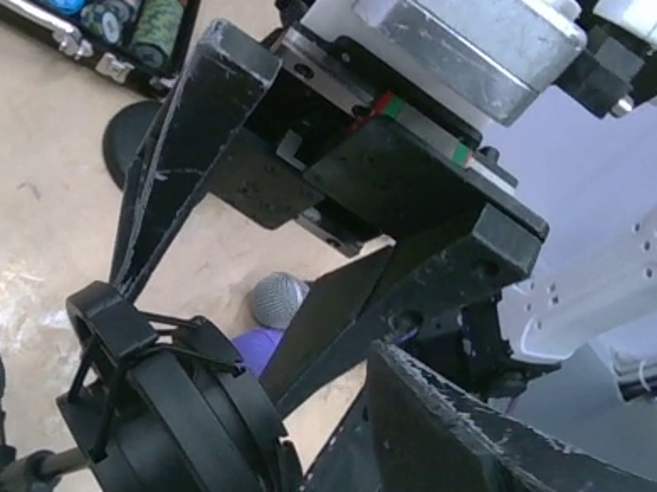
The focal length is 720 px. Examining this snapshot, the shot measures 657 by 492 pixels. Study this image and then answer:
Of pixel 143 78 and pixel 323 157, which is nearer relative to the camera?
pixel 323 157

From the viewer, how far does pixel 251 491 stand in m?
0.154

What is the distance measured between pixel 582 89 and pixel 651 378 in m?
0.899

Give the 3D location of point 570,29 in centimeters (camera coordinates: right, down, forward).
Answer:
(4.6, -4.2, 14.7)

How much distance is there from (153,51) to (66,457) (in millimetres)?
427

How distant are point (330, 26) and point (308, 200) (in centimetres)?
7.1

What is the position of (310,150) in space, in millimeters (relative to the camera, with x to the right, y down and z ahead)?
(-7, -30, 231)

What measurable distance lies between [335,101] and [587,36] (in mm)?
72

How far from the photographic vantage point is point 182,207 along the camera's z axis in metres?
0.215

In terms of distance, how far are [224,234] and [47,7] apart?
0.823 ft

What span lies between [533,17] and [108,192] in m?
0.511

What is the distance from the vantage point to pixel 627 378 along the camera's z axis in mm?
982

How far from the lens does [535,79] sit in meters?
0.152

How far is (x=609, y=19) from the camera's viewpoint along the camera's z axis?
0.156 meters

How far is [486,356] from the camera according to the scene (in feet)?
2.193

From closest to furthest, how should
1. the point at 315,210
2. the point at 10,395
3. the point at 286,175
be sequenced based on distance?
the point at 286,175, the point at 315,210, the point at 10,395

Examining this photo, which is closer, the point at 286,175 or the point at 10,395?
the point at 286,175

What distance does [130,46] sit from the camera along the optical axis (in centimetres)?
63.5

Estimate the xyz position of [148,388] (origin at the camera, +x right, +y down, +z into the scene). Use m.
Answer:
(-0.039, 0.031, 0.153)

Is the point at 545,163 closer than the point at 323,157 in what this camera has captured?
No

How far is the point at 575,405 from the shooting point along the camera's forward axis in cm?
90.8

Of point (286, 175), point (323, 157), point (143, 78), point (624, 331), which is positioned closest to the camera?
point (323, 157)

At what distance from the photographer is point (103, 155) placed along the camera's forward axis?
61.4cm
